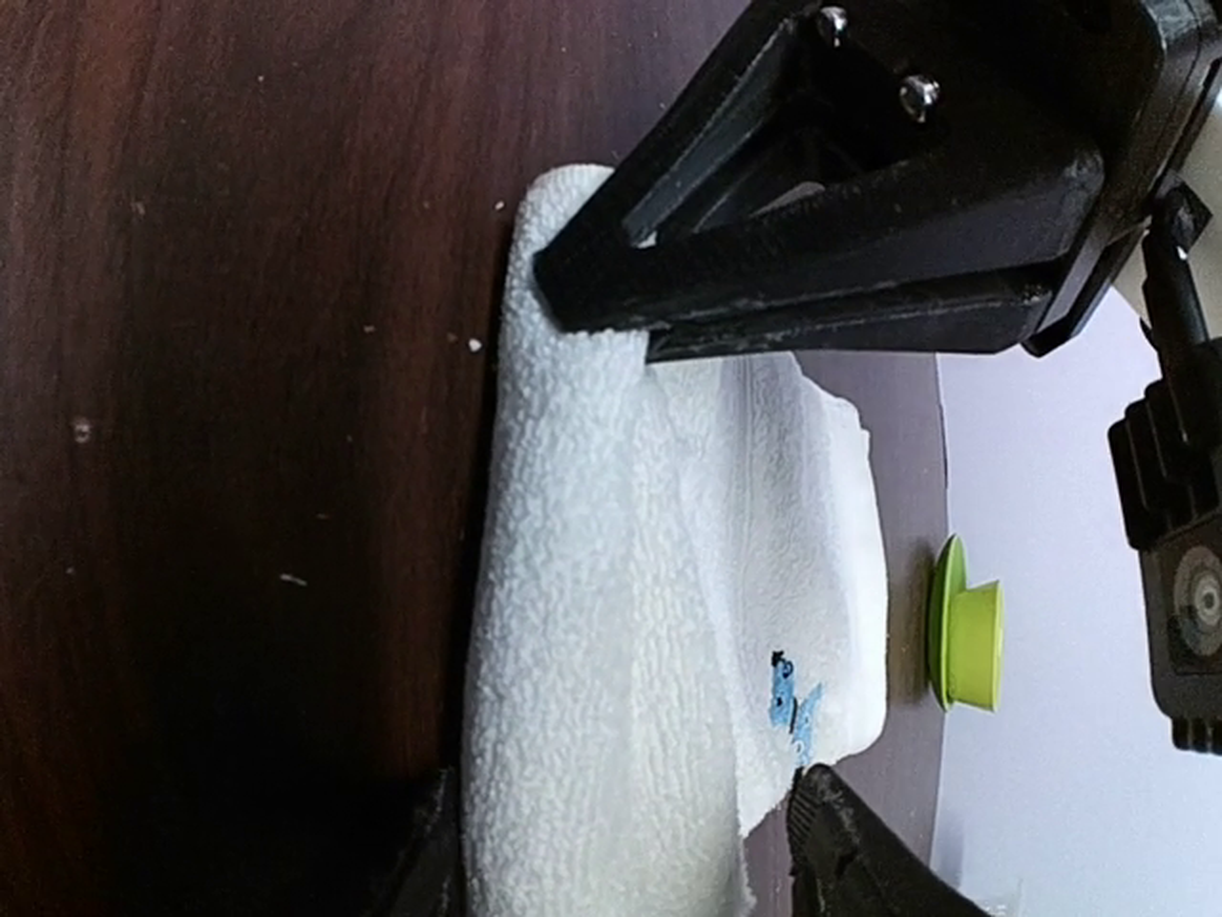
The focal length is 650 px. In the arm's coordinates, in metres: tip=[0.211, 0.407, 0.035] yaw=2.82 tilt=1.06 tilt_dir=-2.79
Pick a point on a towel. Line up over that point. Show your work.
Towel: at (680, 629)
Where the gripper would land: (631, 801)
Gap right in the picture ≈ 0.007 m
Gap up in the picture ≈ 0.028 m
Picture right, in the arm's axes = (cos(yaw), sin(yaw)) = (cos(2.82), sin(2.82)) = (-0.949, 0.316)
Picture up, in the arm's axes = (-sin(yaw), cos(yaw)) = (-0.316, -0.949)
Move = gap right · picture right + gap up · picture up = 0.007 · (-0.949, 0.316) + 0.028 · (-0.316, -0.949) = (-0.015, -0.024) m
Target = tip + move = (0.211, 0.407) + (-0.015, -0.024) = (0.196, 0.383) m
Length of the move = √((-0.015)² + (-0.024)²) = 0.028 m
Already lined up (within 0.02 m)? 0.028 ≥ 0.02, so no
